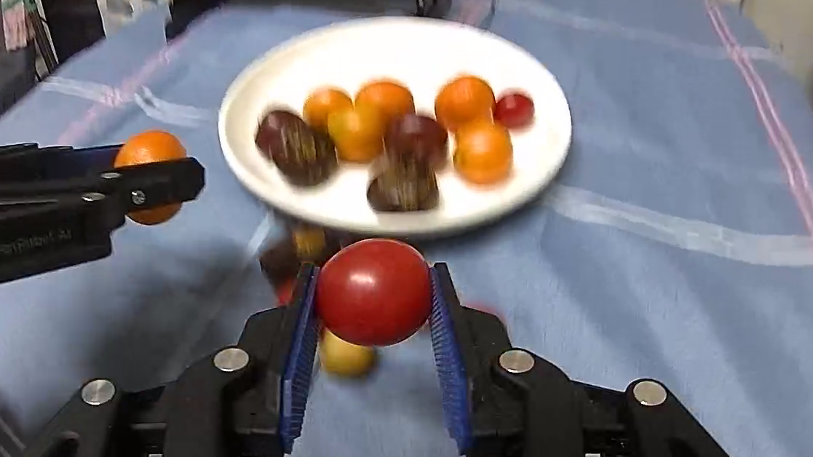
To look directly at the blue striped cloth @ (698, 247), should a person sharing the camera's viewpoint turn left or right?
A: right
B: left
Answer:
A
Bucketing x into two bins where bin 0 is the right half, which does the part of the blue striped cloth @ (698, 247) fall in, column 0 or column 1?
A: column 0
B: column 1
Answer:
A
